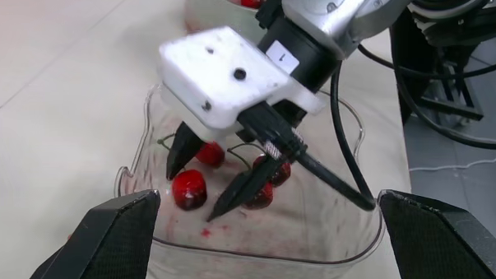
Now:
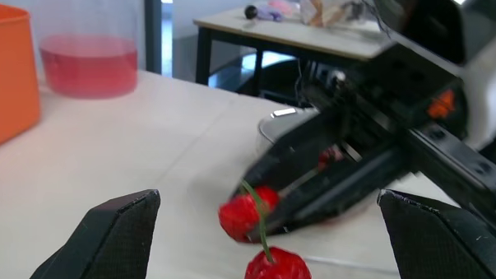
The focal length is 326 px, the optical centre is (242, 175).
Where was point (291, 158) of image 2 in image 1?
moved
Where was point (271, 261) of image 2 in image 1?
moved
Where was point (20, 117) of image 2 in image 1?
out of view
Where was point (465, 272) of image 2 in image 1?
on the gripper
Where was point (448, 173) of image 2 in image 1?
moved
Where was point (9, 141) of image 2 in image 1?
out of view
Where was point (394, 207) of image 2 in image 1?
on the gripper
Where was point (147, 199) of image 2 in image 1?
on the gripper
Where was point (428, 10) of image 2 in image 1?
out of view
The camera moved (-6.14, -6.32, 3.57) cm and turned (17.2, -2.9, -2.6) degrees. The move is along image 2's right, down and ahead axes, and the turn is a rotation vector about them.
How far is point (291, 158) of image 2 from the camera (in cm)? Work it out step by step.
Same point in image 1: it moved, so can't triangulate
Estimated depth ≈ 14.3 cm
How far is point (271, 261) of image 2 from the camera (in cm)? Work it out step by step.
Same point in image 1: it moved, so can't triangulate
Estimated depth ≈ 10.8 cm
